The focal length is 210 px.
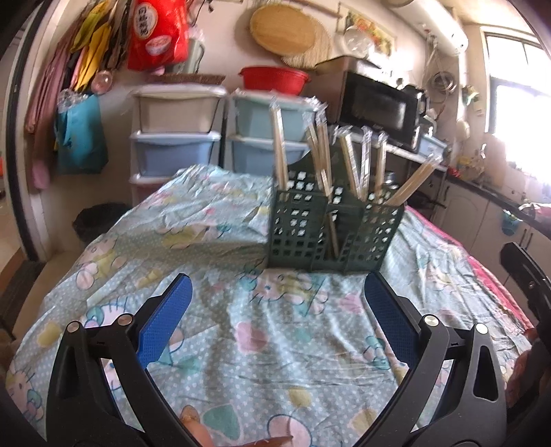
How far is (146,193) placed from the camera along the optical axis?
0.679m

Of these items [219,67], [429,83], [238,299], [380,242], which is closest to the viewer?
[238,299]

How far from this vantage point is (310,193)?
23.1 cm

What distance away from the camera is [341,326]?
0.622ft

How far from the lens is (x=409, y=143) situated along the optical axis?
79.5 centimetres

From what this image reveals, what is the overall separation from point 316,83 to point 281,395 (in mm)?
1173

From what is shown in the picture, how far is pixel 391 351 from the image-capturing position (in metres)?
0.157

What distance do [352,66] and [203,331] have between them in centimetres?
102.5

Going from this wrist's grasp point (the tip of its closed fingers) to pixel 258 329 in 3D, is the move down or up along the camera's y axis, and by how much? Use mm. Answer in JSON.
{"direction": "down", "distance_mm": 67}

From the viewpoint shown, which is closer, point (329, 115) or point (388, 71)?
point (329, 115)

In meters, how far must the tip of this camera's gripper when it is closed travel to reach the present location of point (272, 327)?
0.084

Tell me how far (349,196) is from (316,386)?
23.4 centimetres

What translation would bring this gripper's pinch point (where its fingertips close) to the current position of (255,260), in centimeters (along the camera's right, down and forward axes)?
(-2.6, 1.9, 14.5)

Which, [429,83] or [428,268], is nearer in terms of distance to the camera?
[428,268]

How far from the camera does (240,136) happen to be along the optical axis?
2.372 ft

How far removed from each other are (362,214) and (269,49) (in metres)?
1.019

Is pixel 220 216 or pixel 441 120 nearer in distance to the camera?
pixel 220 216

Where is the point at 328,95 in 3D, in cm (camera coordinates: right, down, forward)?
(24.4, -56.0, 82.5)

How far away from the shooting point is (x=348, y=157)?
0.894 feet

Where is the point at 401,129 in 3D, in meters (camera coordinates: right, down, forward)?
(0.573, -0.409, 0.776)

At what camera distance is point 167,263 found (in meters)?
0.235

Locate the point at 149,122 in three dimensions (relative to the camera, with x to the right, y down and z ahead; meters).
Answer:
(-0.437, -0.338, 0.593)

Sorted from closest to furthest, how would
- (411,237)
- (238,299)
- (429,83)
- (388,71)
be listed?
1. (238,299)
2. (411,237)
3. (388,71)
4. (429,83)

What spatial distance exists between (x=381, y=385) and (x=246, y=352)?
0.124 metres

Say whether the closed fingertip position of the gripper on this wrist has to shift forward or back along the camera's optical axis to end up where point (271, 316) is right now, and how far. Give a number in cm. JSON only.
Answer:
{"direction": "forward", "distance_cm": 6.4}

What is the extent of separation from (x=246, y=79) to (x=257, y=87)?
68 millimetres

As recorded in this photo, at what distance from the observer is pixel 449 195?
3.965 ft
